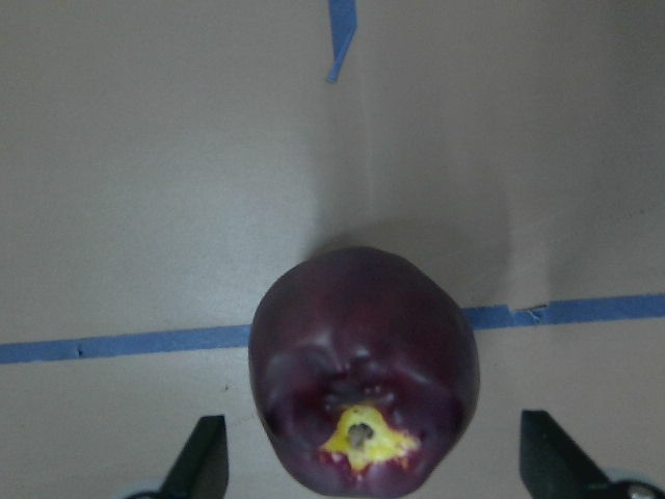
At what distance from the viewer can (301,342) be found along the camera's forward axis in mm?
132

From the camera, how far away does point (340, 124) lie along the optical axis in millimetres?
186

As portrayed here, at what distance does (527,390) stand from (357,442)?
0.340ft

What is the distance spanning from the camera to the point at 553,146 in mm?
179

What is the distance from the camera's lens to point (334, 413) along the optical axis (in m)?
0.127

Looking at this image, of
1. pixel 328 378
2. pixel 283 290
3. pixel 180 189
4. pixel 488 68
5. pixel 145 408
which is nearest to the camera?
pixel 328 378

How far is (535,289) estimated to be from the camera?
19.1 centimetres

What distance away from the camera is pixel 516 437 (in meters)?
0.205

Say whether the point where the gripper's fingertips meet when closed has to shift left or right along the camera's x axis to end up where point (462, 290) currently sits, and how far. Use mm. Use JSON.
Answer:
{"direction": "right", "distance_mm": 40}

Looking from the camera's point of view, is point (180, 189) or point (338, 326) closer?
point (338, 326)

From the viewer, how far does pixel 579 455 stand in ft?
0.384

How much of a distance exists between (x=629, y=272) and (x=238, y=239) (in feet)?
0.506

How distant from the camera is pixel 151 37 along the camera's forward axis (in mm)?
187

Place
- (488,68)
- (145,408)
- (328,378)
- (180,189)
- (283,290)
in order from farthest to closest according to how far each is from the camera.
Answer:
1. (145,408)
2. (180,189)
3. (488,68)
4. (283,290)
5. (328,378)

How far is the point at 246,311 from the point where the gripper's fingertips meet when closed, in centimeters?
7.5

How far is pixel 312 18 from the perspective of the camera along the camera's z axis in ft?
0.586

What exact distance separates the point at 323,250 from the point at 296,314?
61mm

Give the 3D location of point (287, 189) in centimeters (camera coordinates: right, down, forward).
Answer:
(-1.9, -2.4, 19.3)

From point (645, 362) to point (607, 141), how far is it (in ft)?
0.293

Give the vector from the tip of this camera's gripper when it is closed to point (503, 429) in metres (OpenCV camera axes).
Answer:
(0.060, 0.019, 0.045)

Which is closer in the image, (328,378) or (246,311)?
(328,378)

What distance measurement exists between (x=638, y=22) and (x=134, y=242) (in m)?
0.209

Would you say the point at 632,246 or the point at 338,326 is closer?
the point at 338,326

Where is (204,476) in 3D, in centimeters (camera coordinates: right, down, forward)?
(-3.3, 5.8, 12.3)

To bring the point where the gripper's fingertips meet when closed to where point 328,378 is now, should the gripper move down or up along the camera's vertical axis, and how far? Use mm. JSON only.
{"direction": "up", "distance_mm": 24}

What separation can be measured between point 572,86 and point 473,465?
159 mm

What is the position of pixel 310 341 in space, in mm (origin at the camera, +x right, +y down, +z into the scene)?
(-7, 25, 131)
